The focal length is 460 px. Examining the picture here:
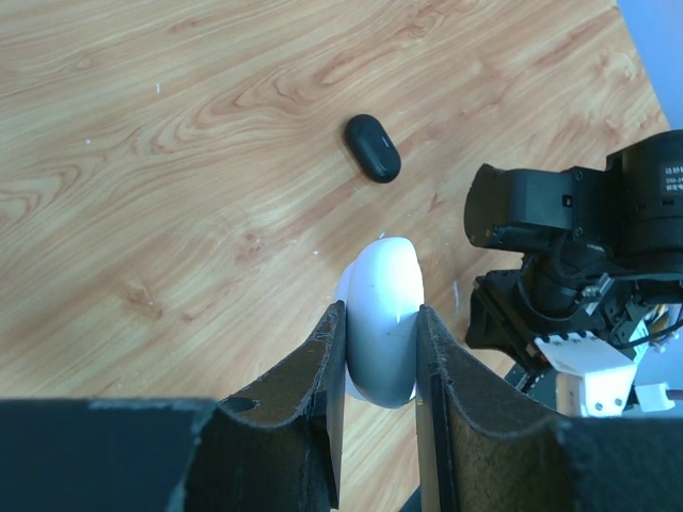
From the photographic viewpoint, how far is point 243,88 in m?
0.391

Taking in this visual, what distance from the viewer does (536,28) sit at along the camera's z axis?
574 mm

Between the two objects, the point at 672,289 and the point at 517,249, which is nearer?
the point at 517,249

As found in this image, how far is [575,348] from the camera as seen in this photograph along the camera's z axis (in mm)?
336

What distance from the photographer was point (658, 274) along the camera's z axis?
0.837 feet

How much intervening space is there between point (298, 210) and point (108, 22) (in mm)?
192

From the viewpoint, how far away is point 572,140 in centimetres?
58.8

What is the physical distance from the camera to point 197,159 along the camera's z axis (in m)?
0.370

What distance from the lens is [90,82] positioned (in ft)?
1.121

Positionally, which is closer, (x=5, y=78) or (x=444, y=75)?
(x=5, y=78)

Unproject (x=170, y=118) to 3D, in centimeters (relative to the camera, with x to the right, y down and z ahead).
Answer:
(-12.8, -10.4, 36.4)

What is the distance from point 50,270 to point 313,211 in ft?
0.637

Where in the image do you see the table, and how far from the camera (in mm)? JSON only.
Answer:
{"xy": [89, 160], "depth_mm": 337}

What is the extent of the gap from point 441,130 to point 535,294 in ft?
0.712

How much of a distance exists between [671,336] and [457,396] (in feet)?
2.442

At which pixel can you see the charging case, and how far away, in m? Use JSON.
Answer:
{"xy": [384, 286], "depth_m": 0.133}

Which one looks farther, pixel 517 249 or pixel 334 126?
pixel 334 126

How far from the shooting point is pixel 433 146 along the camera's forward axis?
0.478m

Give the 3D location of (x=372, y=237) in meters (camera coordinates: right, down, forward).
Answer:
(0.031, -0.017, 0.433)
